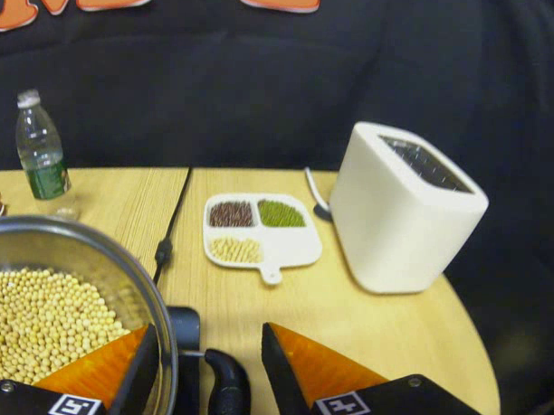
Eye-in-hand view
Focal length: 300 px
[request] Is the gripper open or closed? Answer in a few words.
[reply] It is open.
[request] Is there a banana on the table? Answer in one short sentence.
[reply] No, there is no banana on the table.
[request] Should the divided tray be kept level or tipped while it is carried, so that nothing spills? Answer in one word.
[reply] Level
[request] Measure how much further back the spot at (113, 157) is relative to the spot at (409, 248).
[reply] 0.281 m.
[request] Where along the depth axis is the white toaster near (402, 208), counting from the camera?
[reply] 0.283 m.
